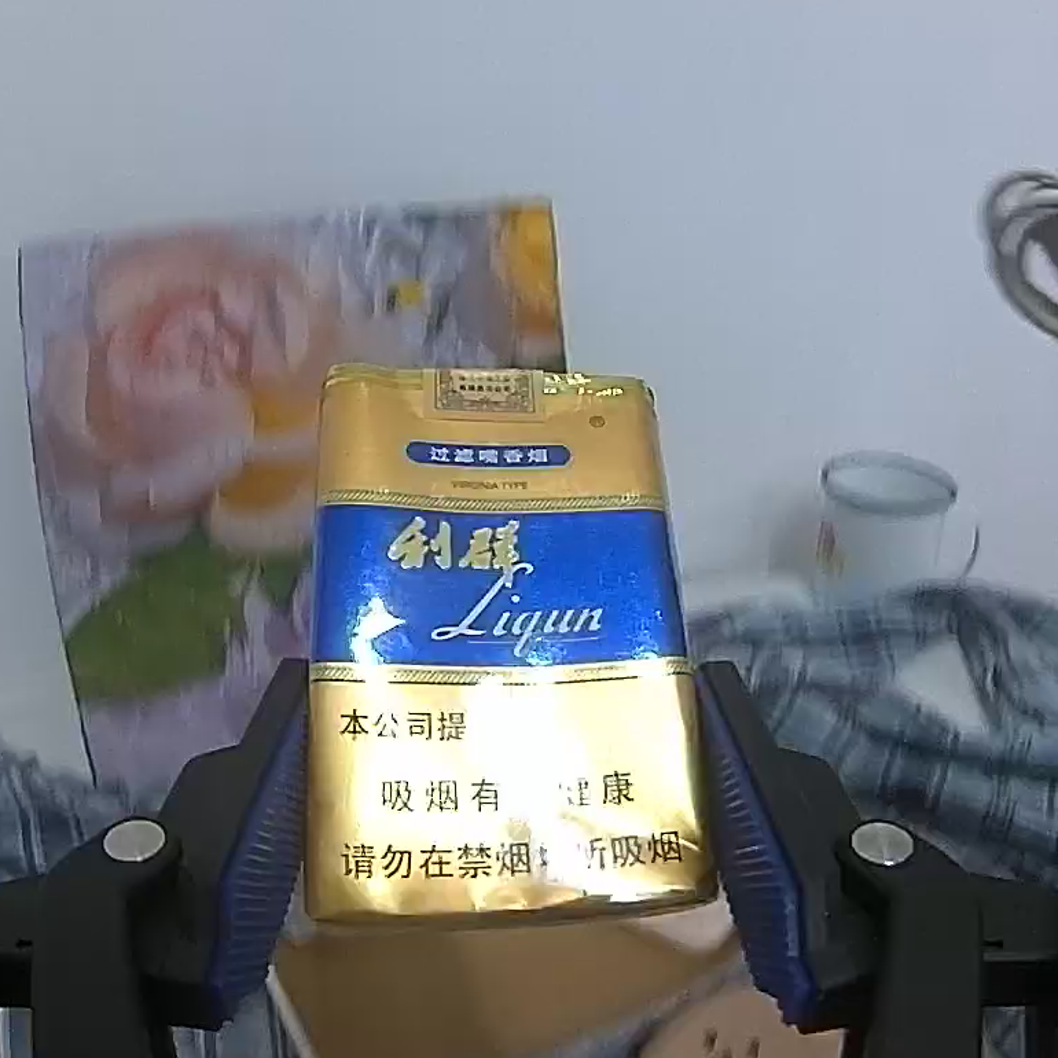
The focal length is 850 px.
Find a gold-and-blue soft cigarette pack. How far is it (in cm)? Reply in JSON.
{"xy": [503, 634], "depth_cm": 11.3}
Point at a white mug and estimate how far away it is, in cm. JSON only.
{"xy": [888, 524], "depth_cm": 53.7}
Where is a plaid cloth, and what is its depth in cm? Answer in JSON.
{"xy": [991, 675], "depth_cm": 47.5}
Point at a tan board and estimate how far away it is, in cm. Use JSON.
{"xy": [496, 1005], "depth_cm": 28.8}
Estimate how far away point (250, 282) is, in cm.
41.3
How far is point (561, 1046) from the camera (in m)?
0.239
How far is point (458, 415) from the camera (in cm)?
13.1
